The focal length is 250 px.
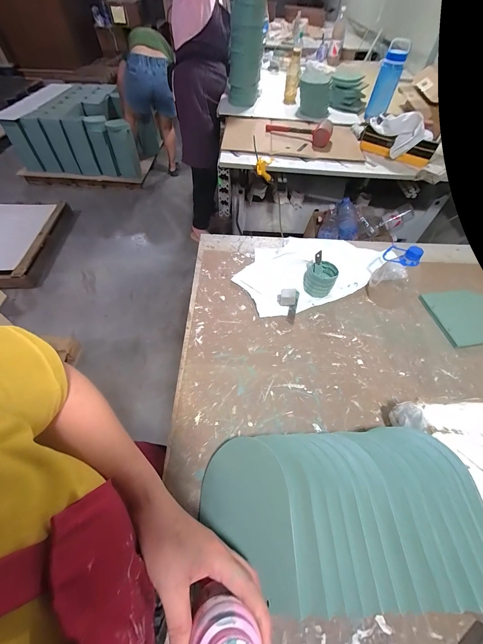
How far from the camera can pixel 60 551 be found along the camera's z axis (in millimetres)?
155

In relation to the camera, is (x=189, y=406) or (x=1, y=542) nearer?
(x=1, y=542)

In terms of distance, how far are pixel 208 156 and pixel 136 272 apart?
3.182ft

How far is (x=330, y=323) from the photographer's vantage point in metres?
0.581

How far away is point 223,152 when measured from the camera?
113.0cm

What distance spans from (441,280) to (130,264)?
198.8cm

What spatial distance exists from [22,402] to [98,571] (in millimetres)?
141

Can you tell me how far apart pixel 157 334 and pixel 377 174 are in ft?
4.588

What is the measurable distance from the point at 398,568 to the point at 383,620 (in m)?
0.126

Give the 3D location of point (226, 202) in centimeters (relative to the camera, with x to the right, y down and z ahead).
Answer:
(-7.4, -59.4, 126.3)

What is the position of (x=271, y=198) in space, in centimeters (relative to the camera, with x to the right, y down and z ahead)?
(18.2, -74.7, 153.4)

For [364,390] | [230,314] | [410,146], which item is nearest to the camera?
[364,390]

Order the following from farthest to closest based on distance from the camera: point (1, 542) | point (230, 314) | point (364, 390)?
point (230, 314), point (364, 390), point (1, 542)

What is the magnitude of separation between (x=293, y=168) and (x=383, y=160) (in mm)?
433

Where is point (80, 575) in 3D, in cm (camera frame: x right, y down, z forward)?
(-10.0, 15.8, 15.8)

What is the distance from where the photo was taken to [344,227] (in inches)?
58.09

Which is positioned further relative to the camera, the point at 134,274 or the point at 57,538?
the point at 134,274

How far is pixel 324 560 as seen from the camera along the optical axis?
280 mm

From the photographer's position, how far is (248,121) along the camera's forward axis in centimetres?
130.3

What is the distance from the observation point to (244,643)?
178 mm

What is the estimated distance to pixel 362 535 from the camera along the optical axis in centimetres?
29.6

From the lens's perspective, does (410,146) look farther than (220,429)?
Yes

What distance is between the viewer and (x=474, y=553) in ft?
0.905
